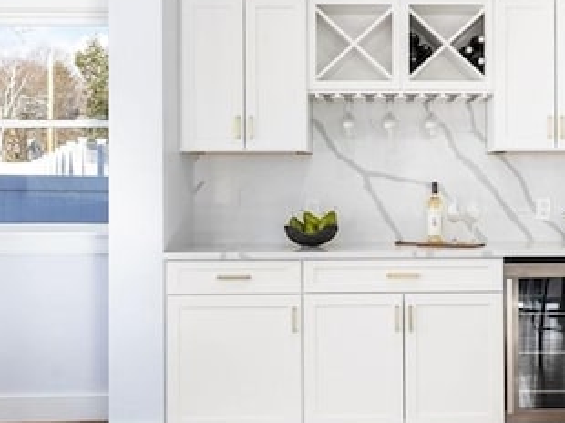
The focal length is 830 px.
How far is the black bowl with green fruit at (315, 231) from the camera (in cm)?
419.9
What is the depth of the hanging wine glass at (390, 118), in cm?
457.8
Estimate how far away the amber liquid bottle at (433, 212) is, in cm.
440.2
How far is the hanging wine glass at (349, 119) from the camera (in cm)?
456.6
